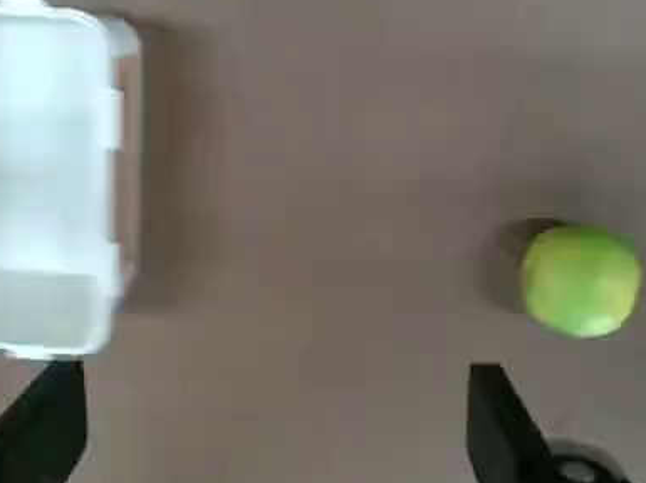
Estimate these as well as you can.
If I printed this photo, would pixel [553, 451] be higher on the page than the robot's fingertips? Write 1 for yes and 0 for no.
0
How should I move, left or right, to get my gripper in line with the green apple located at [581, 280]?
right
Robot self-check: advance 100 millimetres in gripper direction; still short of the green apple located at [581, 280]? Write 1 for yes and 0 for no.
1
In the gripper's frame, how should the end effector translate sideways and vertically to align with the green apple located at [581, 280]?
right 189 millimetres, down 70 millimetres
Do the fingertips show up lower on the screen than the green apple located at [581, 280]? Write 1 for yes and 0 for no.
1
